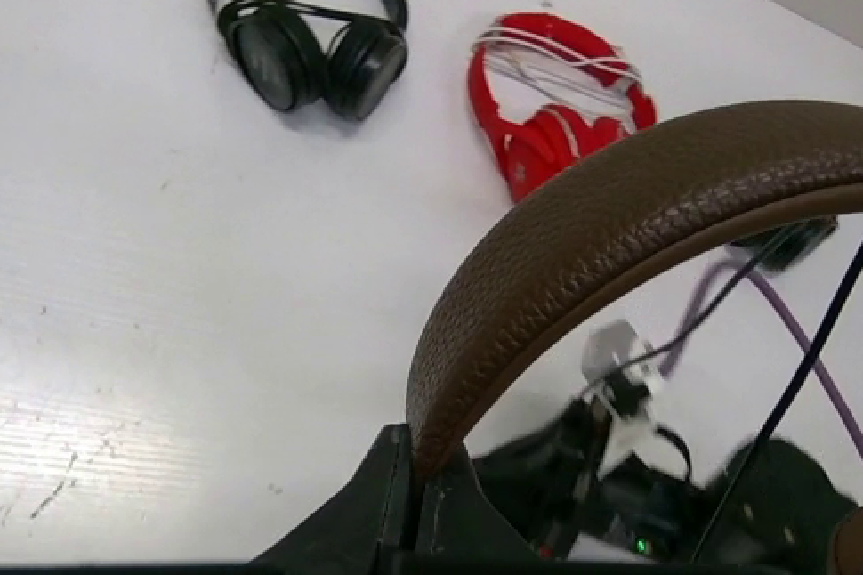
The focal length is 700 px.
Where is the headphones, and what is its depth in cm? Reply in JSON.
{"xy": [269, 40], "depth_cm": 44.2}
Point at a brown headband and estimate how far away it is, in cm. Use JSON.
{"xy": [716, 177], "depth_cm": 9.9}
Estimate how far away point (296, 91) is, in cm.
46.3
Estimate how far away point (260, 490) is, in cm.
43.9
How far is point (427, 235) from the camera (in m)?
0.53
